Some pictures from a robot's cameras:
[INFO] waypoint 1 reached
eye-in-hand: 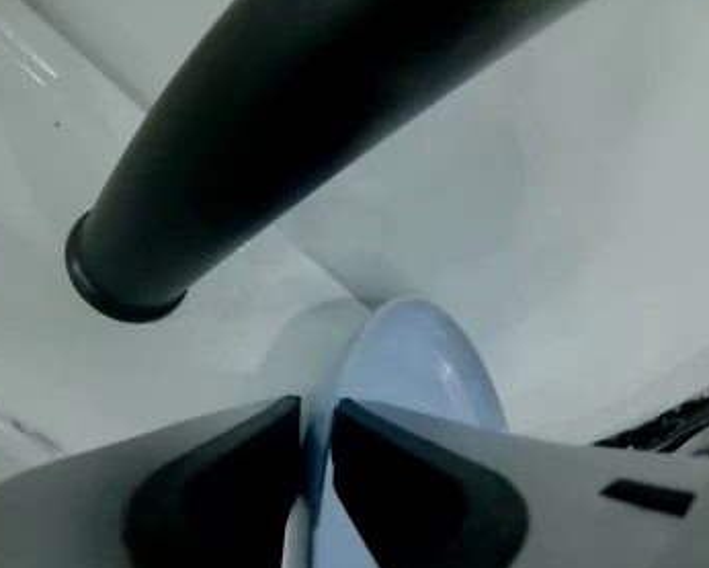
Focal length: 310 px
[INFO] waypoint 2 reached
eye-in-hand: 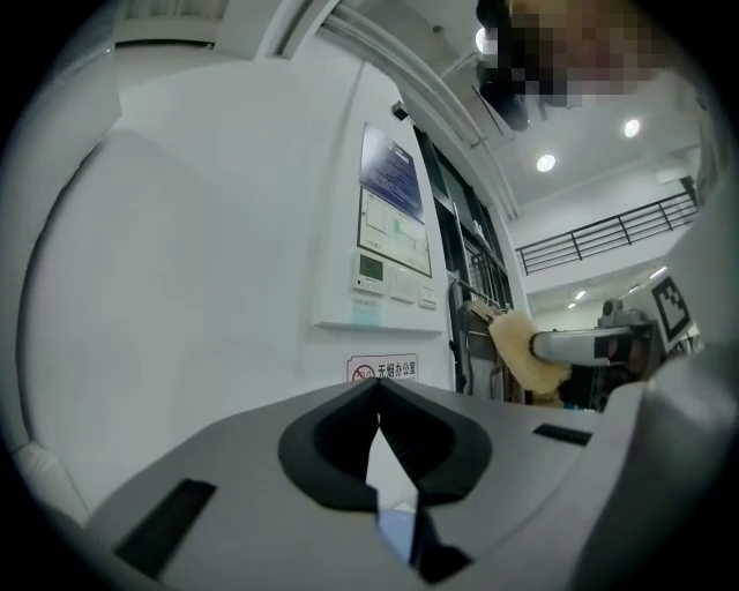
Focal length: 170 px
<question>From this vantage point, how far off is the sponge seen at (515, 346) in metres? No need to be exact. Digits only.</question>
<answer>0.15</answer>
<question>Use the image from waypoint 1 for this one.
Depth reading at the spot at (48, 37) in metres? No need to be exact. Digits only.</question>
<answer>0.07</answer>
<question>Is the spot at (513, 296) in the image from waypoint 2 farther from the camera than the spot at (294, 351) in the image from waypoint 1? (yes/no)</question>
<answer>yes</answer>
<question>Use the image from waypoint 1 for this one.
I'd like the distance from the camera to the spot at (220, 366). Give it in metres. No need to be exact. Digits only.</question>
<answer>0.11</answer>
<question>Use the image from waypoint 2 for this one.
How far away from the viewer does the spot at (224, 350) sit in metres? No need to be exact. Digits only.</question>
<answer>0.22</answer>
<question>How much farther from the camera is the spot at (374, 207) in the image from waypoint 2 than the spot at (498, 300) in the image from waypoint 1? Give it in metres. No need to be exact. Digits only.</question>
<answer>0.24</answer>
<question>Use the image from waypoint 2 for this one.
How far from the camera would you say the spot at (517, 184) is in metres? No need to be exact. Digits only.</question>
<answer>3.09</answer>
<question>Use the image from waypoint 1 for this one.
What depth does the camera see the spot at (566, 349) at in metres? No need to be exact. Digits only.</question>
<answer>0.26</answer>
